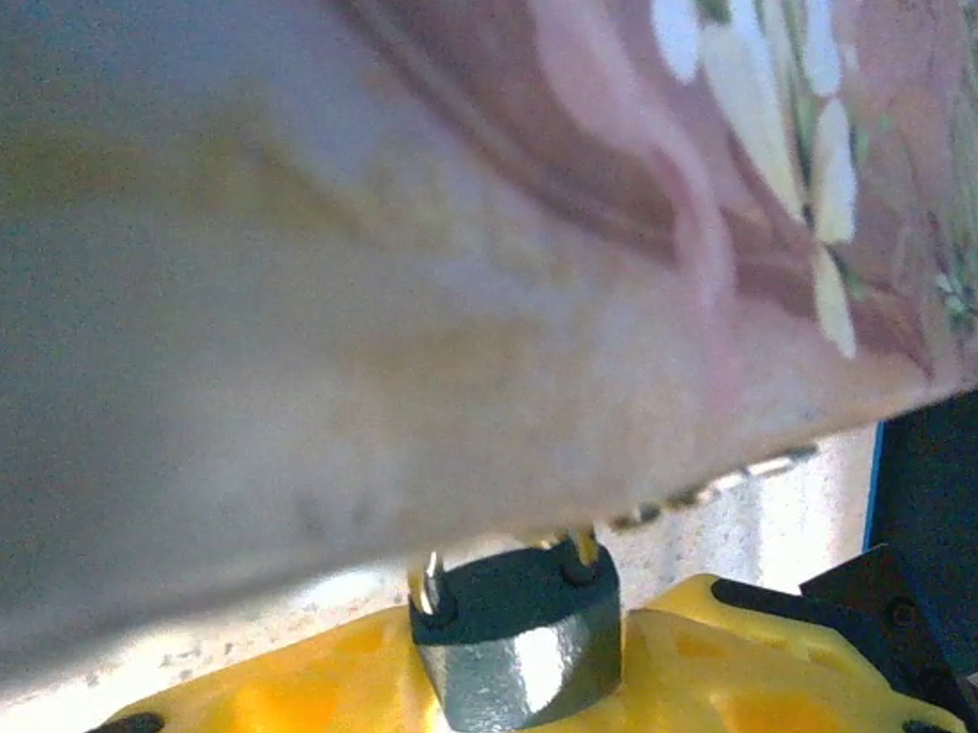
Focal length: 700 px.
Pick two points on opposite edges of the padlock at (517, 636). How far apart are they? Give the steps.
Actual size ≈ 2.3 cm
Edges: (421, 654), (621, 617)
Apparent size = sqrt((621 - 421)^2 + (654 - 617)^2) = 203 px
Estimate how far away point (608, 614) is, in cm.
7.7
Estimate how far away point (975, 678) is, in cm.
14.5
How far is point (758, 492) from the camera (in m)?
0.372
